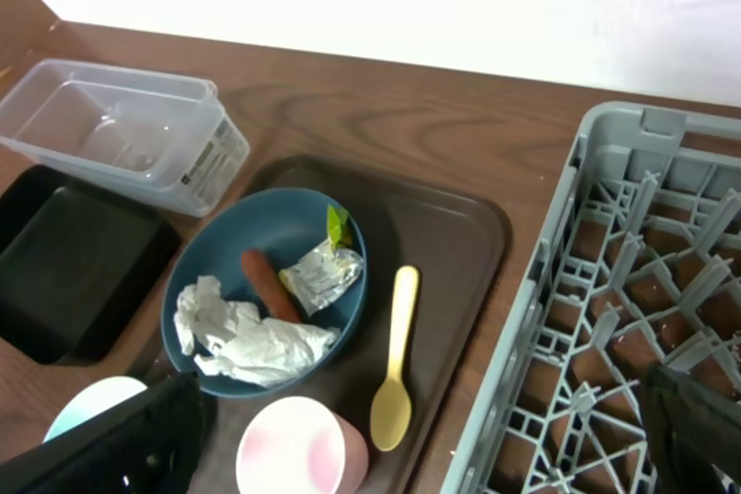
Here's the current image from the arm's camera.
Does `assert z(the pink cup) <= z(the sausage)` pass, with z the distance along the camera's optical axis?
Answer:
yes
Which side of the sausage is its far side from the gripper, right or left, as the camera sees it?
Answer:
left
First claim: the pink cup is not nearer the camera than the sausage. Second claim: the sausage is not nearer the camera than the pink cup. Which is accurate, the first claim or the second claim?
Answer:
the second claim
Which half of the photo should I crop off to remove the sausage, left or right?
Answer:
left
Measuring the pink cup's sideways offset from the gripper along the camera's left-to-right axis, is it positive or negative?
Answer:
negative
